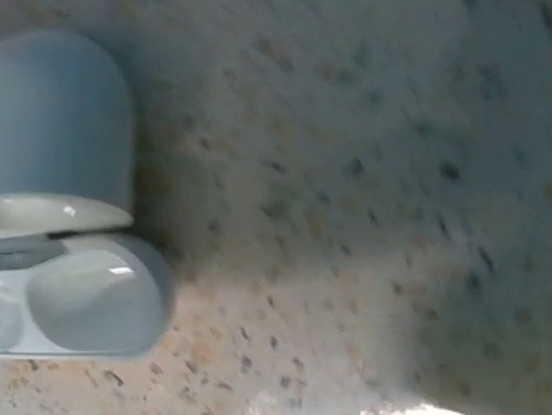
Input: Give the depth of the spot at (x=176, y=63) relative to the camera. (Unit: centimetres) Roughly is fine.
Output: 10
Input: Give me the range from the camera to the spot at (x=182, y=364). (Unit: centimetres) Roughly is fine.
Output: 12
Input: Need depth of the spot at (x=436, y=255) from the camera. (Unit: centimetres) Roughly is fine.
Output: 10
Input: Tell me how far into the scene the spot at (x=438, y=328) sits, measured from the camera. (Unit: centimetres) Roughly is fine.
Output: 10
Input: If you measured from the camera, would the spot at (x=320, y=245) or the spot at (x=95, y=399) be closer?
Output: spot at (x=320, y=245)
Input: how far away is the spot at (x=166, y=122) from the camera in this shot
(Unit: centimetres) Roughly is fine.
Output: 11
